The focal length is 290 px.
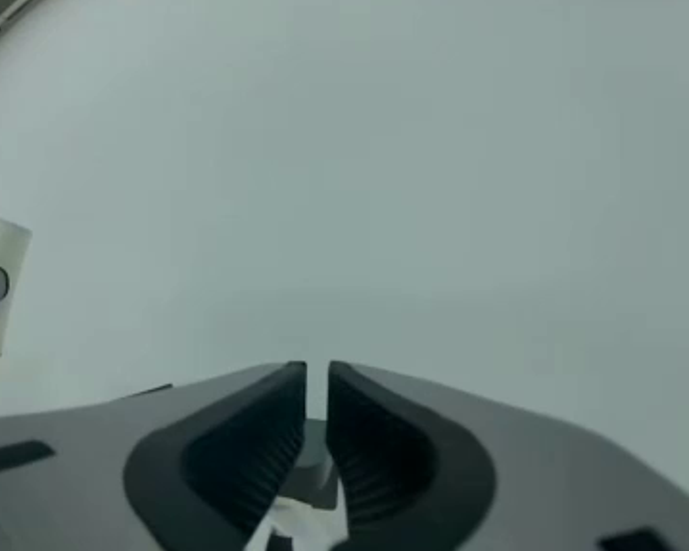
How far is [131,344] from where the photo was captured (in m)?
0.269

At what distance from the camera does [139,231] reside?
0.912 ft

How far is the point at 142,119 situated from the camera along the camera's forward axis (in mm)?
295

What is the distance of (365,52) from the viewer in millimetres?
258

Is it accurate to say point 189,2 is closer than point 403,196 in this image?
No

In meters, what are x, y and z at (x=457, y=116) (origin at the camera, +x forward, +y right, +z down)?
(0.238, 0.110, -0.145)

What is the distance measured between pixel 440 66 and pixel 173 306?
0.369 meters

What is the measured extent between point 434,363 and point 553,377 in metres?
0.101

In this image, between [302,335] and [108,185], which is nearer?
[302,335]

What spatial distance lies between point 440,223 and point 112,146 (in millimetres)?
425

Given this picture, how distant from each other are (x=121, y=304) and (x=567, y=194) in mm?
460

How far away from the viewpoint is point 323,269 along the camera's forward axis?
0.247 meters

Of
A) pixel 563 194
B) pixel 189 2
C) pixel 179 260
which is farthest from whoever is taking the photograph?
pixel 189 2

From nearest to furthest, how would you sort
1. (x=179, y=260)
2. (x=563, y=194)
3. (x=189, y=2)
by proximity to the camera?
(x=563, y=194), (x=179, y=260), (x=189, y=2)

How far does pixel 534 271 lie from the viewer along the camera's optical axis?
0.222 meters

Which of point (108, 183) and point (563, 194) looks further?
point (108, 183)

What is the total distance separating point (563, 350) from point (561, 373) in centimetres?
1.9

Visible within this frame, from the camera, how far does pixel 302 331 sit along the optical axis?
0.247 m

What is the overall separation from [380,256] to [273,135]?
16.3cm

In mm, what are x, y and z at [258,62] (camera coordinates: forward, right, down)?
(278, -101, -254)

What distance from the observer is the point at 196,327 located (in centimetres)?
26.1

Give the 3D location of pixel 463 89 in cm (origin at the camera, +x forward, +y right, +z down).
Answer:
(23.9, 12.2, -17.7)

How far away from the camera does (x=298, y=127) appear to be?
0.260 m
